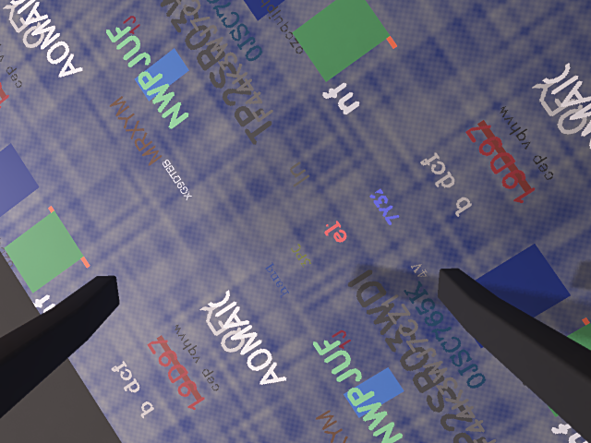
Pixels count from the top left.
The remaining forward travel before the fingers are even with the spot at pixel [285, 263] is 4.2 centimetres.
The spot at pixel [143, 341] sits 8.5 centimetres from the gripper's fingertips.
The lateral shift required before the jaws line up with the spot at pixel [66, 76] is 9.1 centimetres left.
